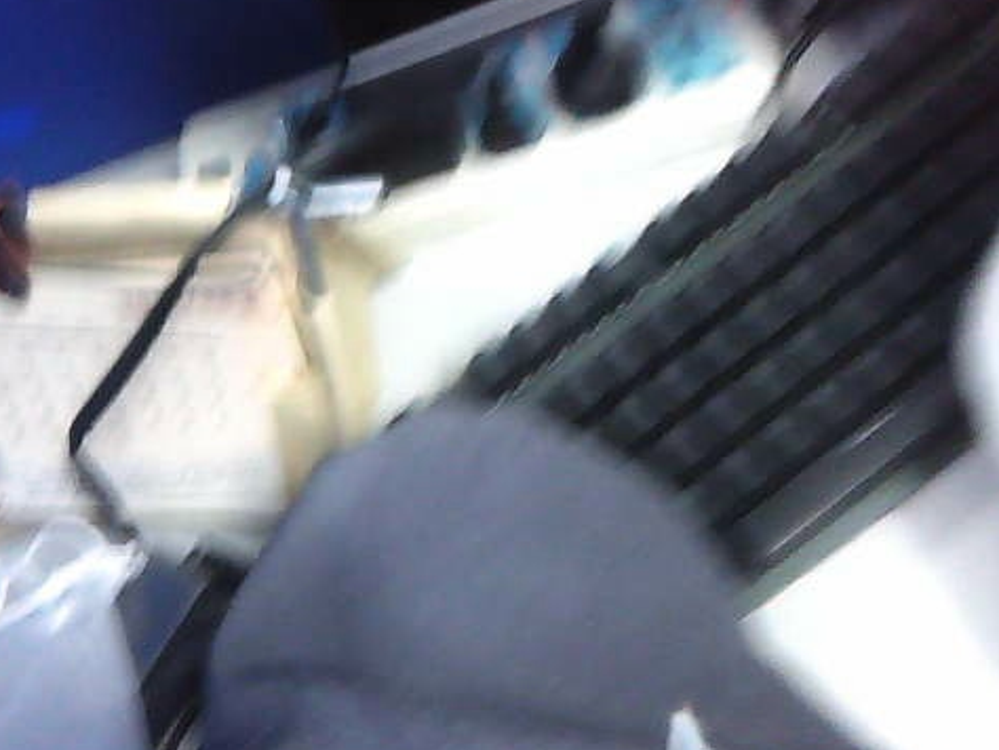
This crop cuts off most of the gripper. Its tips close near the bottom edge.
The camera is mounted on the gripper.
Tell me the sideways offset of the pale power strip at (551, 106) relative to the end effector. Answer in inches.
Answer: 2.9 in right.
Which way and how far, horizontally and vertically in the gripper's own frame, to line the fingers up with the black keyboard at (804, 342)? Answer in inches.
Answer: 6.0 in right, 3.5 in down.
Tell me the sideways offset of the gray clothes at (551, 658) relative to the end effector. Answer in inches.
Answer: 1.9 in right.
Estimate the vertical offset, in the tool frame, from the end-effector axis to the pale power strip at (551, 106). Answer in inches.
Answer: 1.4 in down.
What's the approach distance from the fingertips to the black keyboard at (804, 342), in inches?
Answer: 9.4 in.
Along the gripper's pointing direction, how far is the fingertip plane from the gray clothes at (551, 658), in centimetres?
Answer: 11.9 cm.
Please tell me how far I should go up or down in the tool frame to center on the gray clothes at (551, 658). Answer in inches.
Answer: 4.7 in down.
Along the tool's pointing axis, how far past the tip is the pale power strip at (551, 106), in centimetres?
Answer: 35.8 cm.
